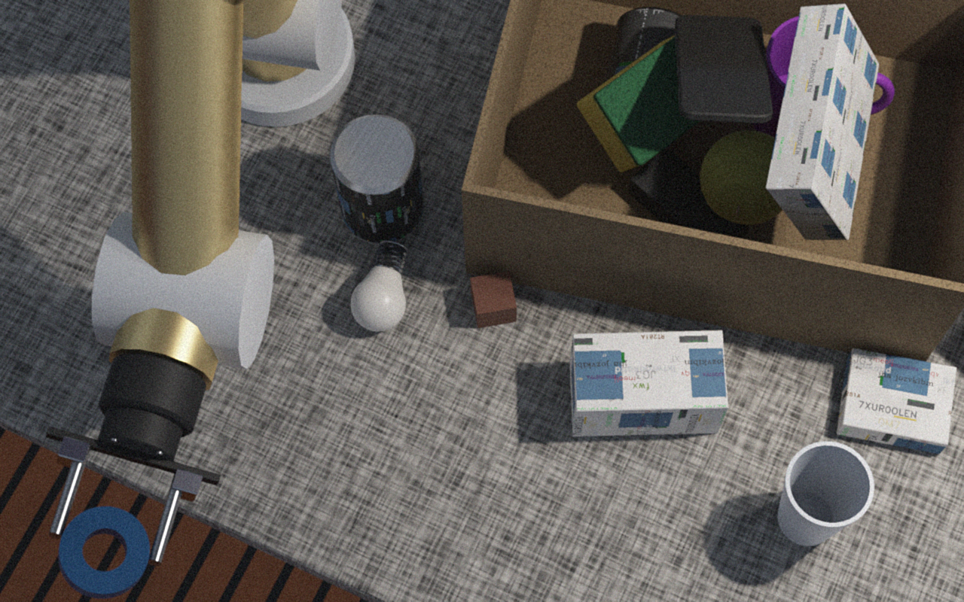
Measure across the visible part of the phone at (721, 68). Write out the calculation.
Physical size ≈ 7.4 cm
Edges: (677, 71), (766, 66)
Size in pixels = √((766 − 677)² + (71 − 66)²) = 89 px
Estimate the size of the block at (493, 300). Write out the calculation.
Physical size ≈ 4.4 cm
Edges: (489, 275), (498, 324)
Size in pixels = √((498 − 489)² + (324 − 275)²) = 50 px
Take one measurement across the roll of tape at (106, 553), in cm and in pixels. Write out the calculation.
Physical size ≈ 6.5 cm
Edges: (62, 535), (145, 569)
Size in pixels = √((145 − 62)² + (569 − 535)²) = 90 px
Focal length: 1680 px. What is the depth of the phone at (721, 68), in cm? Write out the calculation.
Depth = focal length × physical size / size in pixels = 1680 × 7.4 / 89 = 139.7 cm
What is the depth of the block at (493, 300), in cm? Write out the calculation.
Depth = focal length × physical size / size in pixels = 1680 × 4.4 / 50 = 147.8 cm
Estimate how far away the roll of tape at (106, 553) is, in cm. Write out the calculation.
Depth = focal length × physical size / size in pixels = 1680 × 6.5 / 90 = 121.3 cm
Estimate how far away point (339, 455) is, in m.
1.41
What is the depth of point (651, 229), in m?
1.30
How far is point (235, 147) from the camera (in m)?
1.25
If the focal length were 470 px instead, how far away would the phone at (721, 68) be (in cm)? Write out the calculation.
Depth = focal length × physical size / size in pixels = 470 × 7.4 / 89 = 39.1 cm
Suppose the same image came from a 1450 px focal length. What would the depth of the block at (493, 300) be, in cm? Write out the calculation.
Depth = focal length × physical size / size in pixels = 1450 × 4.4 / 50 = 127.6 cm
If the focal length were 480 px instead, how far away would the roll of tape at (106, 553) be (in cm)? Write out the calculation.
Depth = focal length × physical size / size in pixels = 480 × 6.5 / 90 = 34.7 cm
